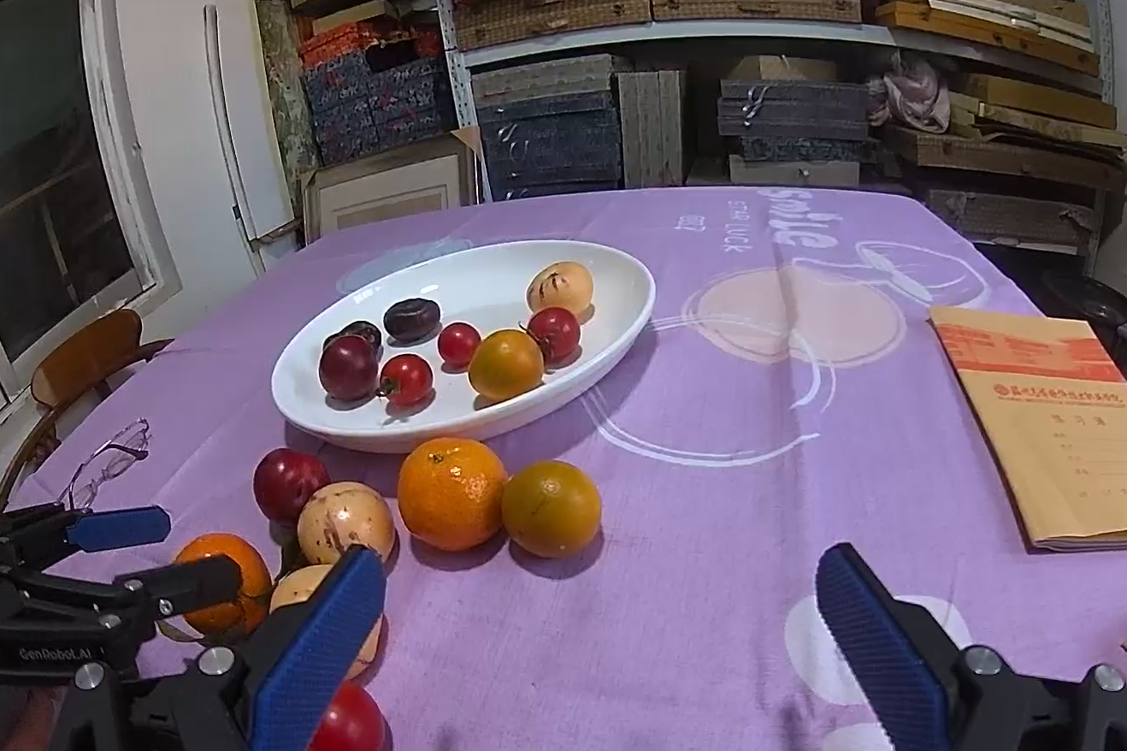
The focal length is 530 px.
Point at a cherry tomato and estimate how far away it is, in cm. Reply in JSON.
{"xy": [348, 741], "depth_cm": 12.3}
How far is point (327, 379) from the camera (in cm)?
29.1
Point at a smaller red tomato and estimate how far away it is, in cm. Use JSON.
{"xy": [552, 328], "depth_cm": 29.8}
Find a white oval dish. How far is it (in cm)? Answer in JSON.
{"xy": [476, 286], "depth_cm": 41.9}
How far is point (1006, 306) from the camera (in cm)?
32.8
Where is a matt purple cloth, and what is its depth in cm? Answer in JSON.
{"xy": [638, 749], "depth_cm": 13.7}
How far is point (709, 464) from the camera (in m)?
0.239
